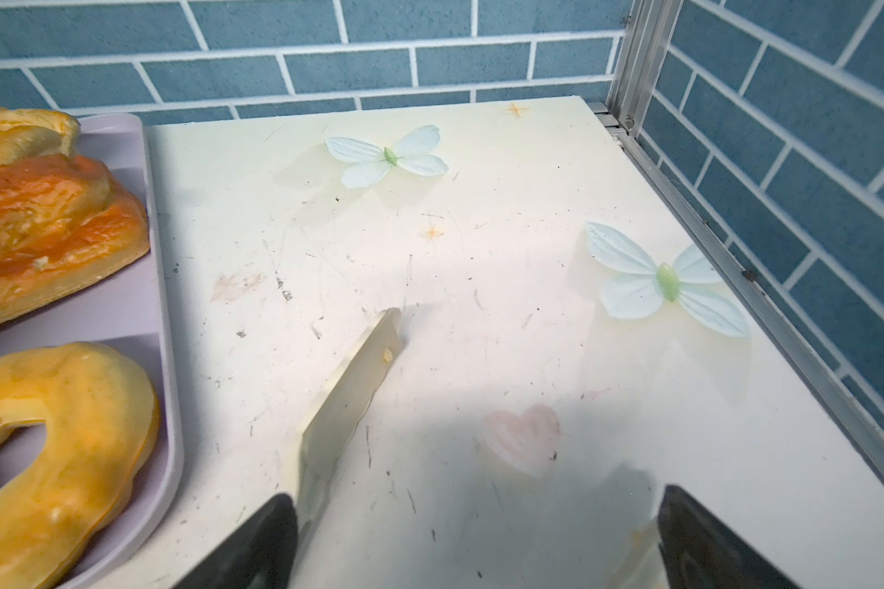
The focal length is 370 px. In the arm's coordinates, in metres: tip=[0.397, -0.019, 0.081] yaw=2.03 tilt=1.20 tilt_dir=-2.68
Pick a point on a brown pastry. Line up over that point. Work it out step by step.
Brown pastry: at (42, 224)
Going straight down, the gripper lands at: (467, 561)
Gap right in the picture ~ -0.242 m
Gap up in the picture ~ 0.147 m
Picture right, in the arm's axes = (cos(yaw), sin(yaw)) = (cos(2.03), sin(2.03)) = (-0.443, 0.896)
Picture up, in the arm's axes = (-sin(yaw), cos(yaw)) = (-0.896, -0.443)
Move = gap right * picture right + gap up * picture up = -0.242 * (-0.443, 0.896) + 0.147 * (-0.896, -0.443) = (-0.025, -0.282) m
New position = tip + move = (0.397, -0.019) + (-0.025, -0.282) = (0.372, -0.301) m
Length of the move = sqrt((-0.025)**2 + (-0.282)**2) = 0.283 m
Lined up before the move (within 0.02 m)? 0.283 >= 0.02, so no
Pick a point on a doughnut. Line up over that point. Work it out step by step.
Doughnut: at (75, 388)
Going straight down, the gripper lands at: (467, 561)
Gap right in the picture ~ -0.164 m
Gap up in the picture ~ 0.053 m
Picture right, in the arm's axes = (cos(yaw), sin(yaw)) = (cos(2.03), sin(2.03)) = (-0.443, 0.896)
Picture up, in the arm's axes = (-sin(yaw), cos(yaw)) = (-0.896, -0.443)
Move = gap right * picture right + gap up * picture up = -0.164 * (-0.443, 0.896) + 0.053 * (-0.896, -0.443) = (0.025, -0.170) m
New position = tip + move = (0.397, -0.019) + (0.025, -0.170) = (0.422, -0.189) m
Length of the move = sqrt(0.025**2 + (-0.170)**2) = 0.172 m
Lined up before the move (within 0.02 m)? 0.172 >= 0.02, so no
